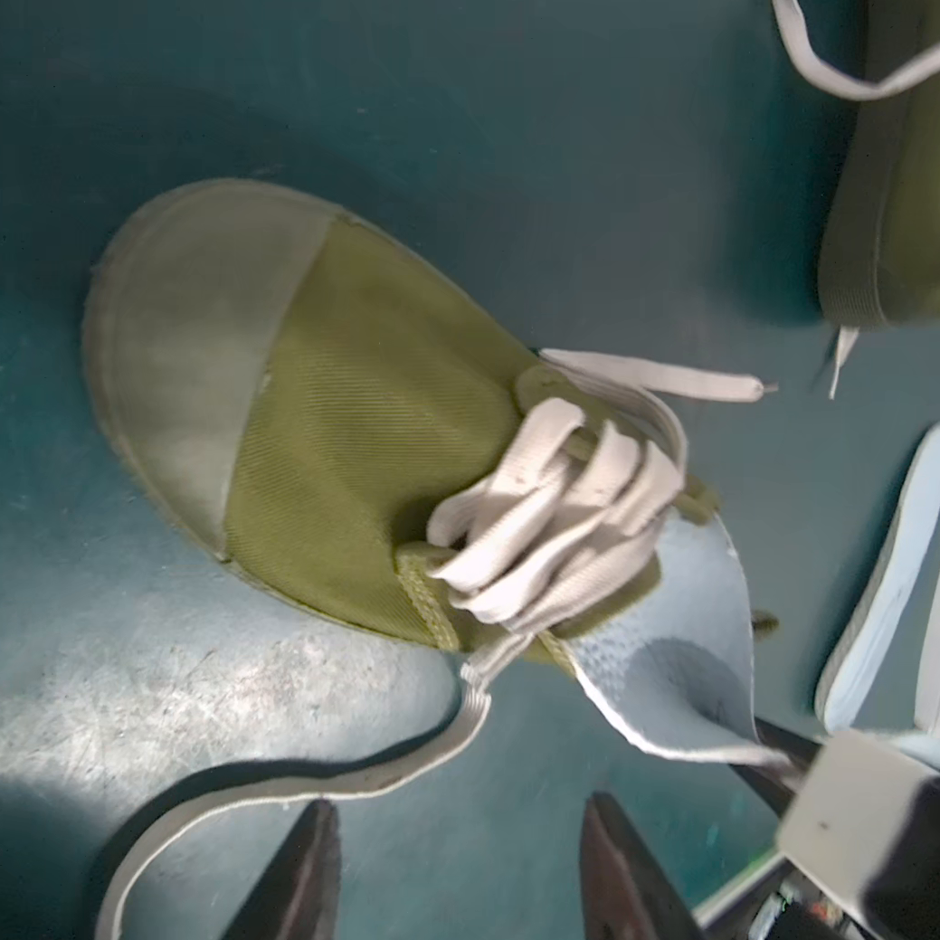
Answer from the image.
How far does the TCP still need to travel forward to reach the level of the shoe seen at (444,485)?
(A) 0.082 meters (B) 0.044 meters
A
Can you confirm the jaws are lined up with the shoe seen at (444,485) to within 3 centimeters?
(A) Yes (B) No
A
